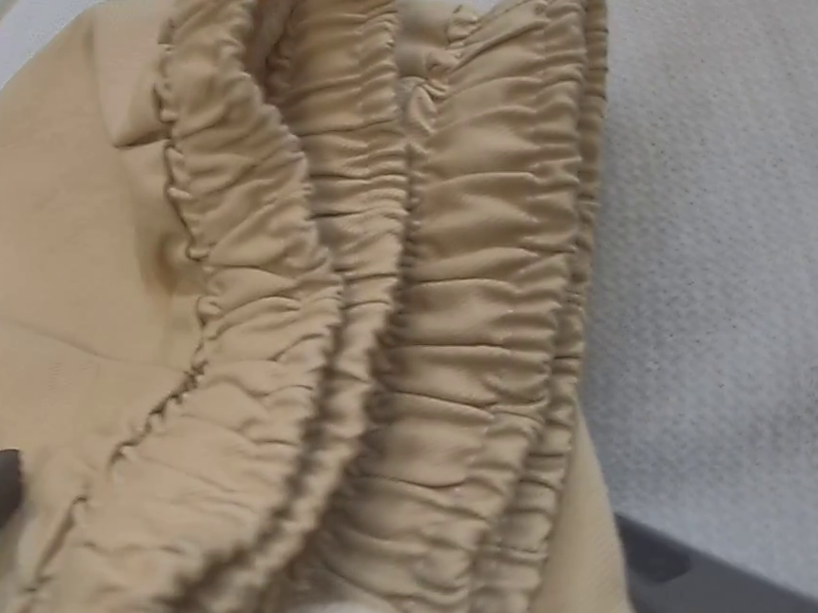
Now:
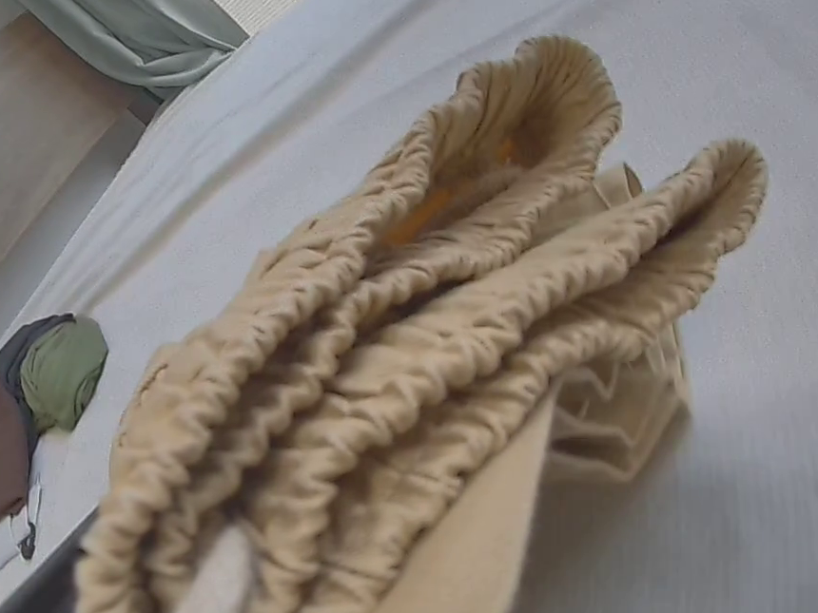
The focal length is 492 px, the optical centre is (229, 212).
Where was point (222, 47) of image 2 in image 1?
out of view
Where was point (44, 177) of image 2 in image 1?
out of view
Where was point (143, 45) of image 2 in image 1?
out of view
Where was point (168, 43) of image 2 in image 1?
out of view
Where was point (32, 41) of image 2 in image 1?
out of view
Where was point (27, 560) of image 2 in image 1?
out of view
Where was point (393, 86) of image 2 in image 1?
out of view
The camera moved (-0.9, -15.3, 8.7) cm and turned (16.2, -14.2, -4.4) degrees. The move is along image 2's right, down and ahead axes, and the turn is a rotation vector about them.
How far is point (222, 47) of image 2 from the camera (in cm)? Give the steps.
Same point in image 1: out of view, so can't triangulate
Depth ~ 122.8 cm
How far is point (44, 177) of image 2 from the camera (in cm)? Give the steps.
Same point in image 1: out of view, so can't triangulate
Depth ~ 111.1 cm
